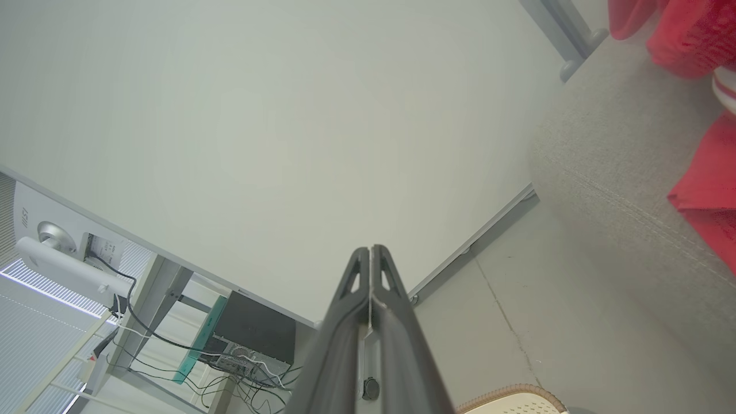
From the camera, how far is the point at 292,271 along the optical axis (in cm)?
82.3

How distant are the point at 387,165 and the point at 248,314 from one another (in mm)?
1451

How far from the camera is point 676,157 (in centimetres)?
20.0

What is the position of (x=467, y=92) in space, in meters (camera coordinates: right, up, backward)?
(0.213, 0.298, -0.598)

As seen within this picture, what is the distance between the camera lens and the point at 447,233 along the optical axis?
779mm

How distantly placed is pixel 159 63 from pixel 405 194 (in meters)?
0.588

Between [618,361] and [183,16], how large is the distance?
97.3cm

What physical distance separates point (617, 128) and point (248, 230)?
2.448ft

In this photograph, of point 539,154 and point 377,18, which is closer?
point 539,154

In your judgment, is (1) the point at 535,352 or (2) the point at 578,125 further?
(1) the point at 535,352

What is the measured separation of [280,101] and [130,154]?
1.230 feet

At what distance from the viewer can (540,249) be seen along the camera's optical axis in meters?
0.679

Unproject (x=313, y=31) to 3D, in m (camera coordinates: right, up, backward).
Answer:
(-0.105, 0.384, -0.531)

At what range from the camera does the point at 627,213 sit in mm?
233

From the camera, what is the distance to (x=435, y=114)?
0.619m

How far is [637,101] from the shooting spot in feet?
0.803

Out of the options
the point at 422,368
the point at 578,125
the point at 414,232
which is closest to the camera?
the point at 422,368

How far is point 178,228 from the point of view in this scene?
0.735 m

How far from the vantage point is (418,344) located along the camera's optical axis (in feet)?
0.219

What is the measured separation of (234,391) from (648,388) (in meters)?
2.473

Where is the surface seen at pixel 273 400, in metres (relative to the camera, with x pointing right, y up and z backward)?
(-0.515, -0.916, -1.510)

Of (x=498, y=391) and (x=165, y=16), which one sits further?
(x=165, y=16)

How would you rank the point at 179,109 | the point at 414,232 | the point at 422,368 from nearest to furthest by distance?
1. the point at 422,368
2. the point at 179,109
3. the point at 414,232
